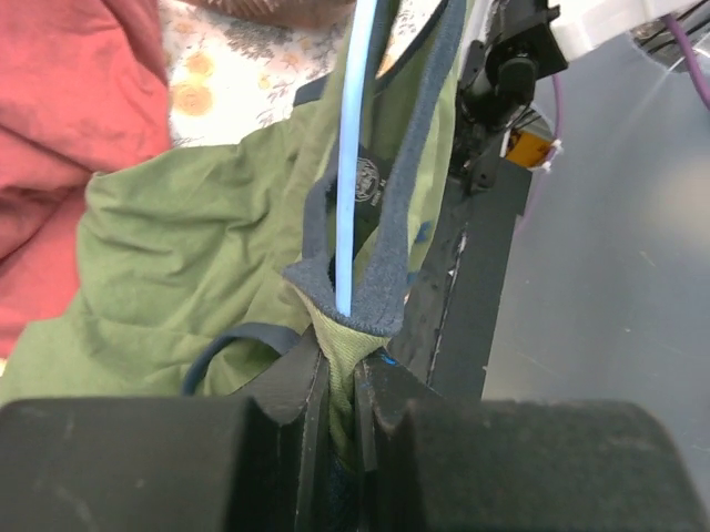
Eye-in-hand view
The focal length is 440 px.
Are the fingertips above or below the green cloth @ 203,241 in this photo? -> below
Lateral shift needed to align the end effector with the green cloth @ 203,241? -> 12.4 cm left
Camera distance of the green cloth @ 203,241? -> 37.7 cm
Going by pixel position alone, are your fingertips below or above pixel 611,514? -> above
